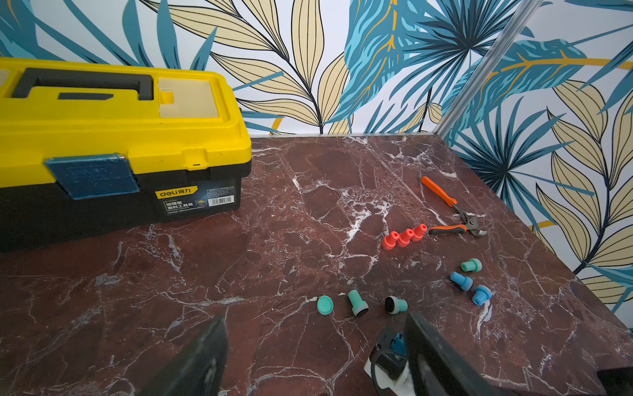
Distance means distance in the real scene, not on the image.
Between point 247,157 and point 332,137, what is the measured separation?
399 millimetres

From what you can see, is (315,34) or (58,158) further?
(315,34)

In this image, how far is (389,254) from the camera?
46.0 cm

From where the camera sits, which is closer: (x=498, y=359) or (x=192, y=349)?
(x=192, y=349)

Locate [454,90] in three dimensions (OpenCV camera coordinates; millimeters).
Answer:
(500, -359, 799)

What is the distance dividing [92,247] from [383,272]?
0.479 metres

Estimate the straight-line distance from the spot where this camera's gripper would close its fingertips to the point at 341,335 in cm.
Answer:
29.2

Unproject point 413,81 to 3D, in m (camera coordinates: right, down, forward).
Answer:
(0.306, -0.341, 0.696)

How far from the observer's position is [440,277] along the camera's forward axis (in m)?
0.460

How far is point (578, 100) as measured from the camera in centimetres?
57.5

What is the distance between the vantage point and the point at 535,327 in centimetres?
44.3

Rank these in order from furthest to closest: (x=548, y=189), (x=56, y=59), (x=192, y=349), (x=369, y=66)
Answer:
1. (x=548, y=189)
2. (x=369, y=66)
3. (x=56, y=59)
4. (x=192, y=349)

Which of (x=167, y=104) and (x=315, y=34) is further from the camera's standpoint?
(x=315, y=34)

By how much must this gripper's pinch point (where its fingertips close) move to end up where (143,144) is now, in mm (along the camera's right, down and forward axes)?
(-205, -109, 167)

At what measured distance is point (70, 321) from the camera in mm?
274

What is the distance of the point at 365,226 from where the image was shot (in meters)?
0.491

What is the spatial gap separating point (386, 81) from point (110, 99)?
0.637 meters

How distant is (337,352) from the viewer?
32.8 centimetres

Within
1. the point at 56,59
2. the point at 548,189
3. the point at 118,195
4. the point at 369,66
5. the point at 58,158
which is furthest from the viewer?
the point at 548,189

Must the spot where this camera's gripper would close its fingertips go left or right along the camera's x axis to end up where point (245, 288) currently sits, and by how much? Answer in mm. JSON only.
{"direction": "left", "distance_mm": 111}

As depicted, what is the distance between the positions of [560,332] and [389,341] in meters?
0.490

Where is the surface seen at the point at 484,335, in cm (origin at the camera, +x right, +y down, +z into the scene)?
(30.9, 23.7, 40.5)

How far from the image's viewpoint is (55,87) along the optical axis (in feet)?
0.853

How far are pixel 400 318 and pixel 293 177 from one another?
344 mm

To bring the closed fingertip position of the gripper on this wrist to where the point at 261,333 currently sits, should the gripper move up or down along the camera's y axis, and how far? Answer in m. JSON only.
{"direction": "down", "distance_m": 0.133}

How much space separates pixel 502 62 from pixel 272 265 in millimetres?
914

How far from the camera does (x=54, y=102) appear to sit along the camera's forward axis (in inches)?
9.69
